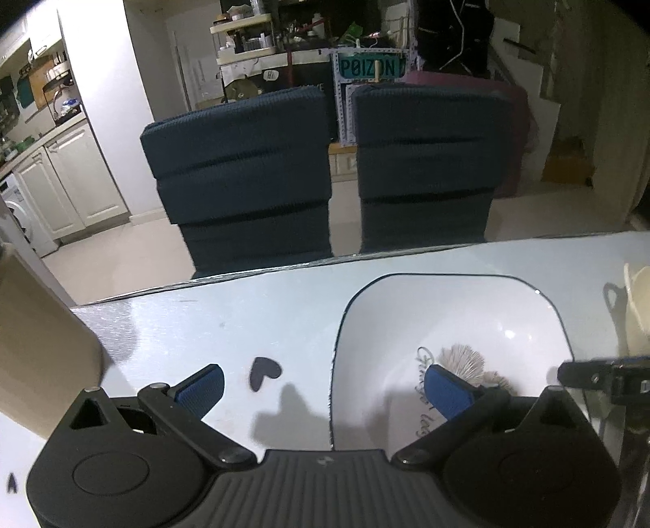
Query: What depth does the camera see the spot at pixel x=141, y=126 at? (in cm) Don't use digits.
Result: one hundred thirty centimetres
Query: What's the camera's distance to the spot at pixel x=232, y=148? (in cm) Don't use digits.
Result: fifty-two centimetres
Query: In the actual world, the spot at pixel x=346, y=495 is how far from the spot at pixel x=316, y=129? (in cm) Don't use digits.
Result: fifty-eight centimetres
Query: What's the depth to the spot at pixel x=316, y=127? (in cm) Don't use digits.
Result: fifty centimetres
